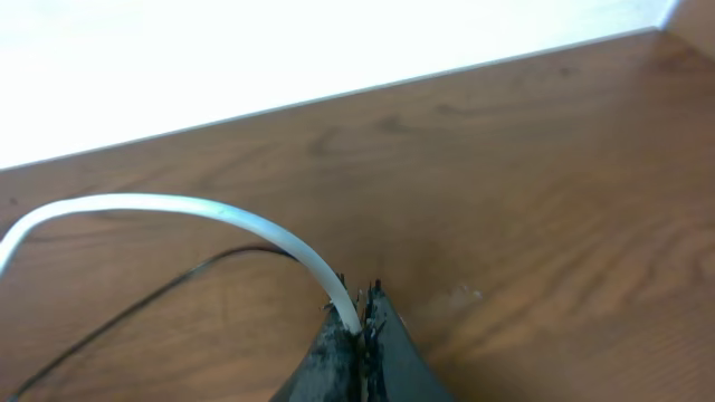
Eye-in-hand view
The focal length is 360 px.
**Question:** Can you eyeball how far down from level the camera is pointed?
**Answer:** approximately 51°

